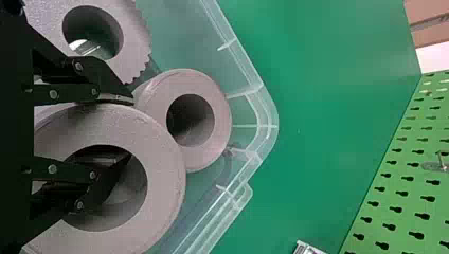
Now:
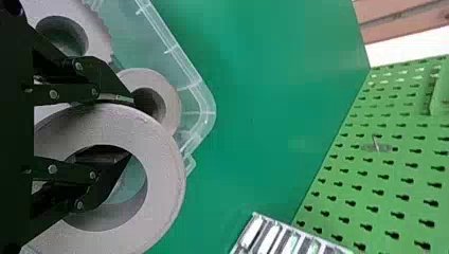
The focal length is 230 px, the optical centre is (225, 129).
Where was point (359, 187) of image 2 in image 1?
[426, 216]
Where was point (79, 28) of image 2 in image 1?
[113, 20]
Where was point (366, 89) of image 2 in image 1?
[419, 98]
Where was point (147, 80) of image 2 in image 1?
[193, 85]
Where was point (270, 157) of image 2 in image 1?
[317, 175]
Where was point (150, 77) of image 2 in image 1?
[197, 81]
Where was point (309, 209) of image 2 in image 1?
[360, 237]
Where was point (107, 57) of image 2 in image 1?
[145, 57]
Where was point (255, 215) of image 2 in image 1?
[300, 243]
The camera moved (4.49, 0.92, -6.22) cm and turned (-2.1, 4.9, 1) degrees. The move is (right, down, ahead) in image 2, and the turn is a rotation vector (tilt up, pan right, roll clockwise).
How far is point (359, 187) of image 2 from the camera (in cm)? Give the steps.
Same point in image 1: (426, 216)
Lens distortion: small
Corrected for the turn = (426, 216) rotated by (2.1, -4.9, -1) degrees = (393, 198)
Shift in x = 393 - 359 = 34 px
Pixels from centre = 393 - 225 = 168 px
Depth = (focal length * move right - pixels from centre * move ahead) / shift = (230 * 4.49 - 168 * (-6.22)) / 34 = (1032.7 - (-1044.96)) / 34 = 2077.66 / 34 = 61.1 cm
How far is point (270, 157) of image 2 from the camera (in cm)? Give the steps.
Same point in image 1: (317, 175)
Lens distortion: small
Corrected for the turn = (317, 175) rotated by (2.1, -4.9, -1) degrees = (295, 164)
Shift in x = 295 - 270 = 25 px
Pixels from centre = 295 - 225 = 70 px
Depth = (focal length * move right - pixels from centre * move ahead) / shift = (230 * 4.49 - 70 * (-6.22)) / 25 = (1032.7 - (-435.4)) / 25 = 1468.1 / 25 = 58.7 cm
